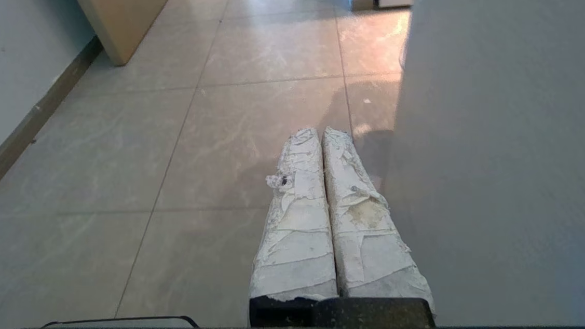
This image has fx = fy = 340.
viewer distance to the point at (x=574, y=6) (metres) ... 0.193
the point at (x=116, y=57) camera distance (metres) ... 1.531
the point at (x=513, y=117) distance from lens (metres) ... 0.268
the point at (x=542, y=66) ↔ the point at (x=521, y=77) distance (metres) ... 0.024
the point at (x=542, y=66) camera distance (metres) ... 0.227
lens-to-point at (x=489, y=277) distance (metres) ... 0.329
